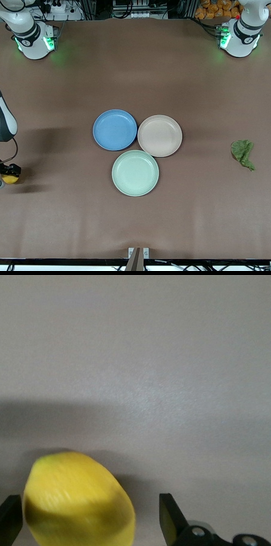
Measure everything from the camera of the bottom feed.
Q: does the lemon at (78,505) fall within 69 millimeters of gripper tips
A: yes
